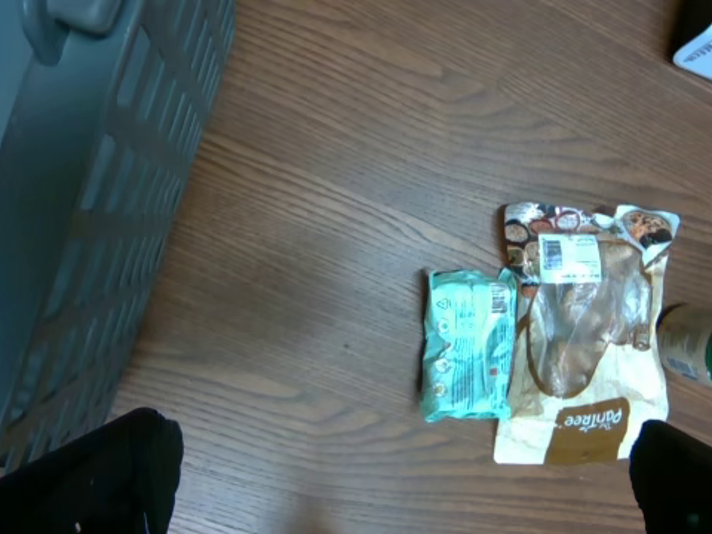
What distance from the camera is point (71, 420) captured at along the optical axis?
24.1 centimetres

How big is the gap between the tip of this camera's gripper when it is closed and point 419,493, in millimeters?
350

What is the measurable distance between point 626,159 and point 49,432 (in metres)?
0.446

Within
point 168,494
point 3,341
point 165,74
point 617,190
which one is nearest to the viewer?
point 168,494

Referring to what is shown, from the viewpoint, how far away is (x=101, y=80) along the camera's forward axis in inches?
5.58

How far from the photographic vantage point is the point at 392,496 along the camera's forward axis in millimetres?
402

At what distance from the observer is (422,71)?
38.5 cm

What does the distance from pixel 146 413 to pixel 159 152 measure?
17.1 cm

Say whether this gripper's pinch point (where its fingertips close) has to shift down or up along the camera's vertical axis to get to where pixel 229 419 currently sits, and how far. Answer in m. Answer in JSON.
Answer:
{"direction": "down", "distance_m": 0.084}

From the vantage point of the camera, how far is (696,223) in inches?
16.39

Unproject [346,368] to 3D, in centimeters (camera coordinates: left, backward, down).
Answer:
(0.7, -39.2, 8.2)

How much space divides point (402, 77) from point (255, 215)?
0.524 ft

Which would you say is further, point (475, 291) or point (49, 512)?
point (475, 291)

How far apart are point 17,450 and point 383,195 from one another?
0.923 feet

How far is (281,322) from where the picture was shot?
385 mm

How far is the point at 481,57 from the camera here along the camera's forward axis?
389mm

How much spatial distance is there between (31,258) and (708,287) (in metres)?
0.506

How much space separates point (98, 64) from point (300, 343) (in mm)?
274

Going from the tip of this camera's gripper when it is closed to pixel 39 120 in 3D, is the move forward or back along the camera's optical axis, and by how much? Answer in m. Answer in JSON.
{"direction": "forward", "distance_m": 0.045}

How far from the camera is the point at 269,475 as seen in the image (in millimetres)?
391

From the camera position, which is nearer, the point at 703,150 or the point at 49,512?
the point at 49,512

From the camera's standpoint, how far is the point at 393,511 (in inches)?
15.86

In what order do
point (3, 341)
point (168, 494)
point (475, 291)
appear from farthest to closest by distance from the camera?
point (475, 291) → point (3, 341) → point (168, 494)

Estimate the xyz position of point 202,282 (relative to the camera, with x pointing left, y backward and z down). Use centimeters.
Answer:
(11.5, -37.7, 1.2)

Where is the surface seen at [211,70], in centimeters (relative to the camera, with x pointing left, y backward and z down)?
(8.4, -29.3, -11.6)

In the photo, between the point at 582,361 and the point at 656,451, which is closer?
the point at 656,451

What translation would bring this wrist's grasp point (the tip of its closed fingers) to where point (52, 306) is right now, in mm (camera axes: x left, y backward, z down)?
(103, -65, -22)
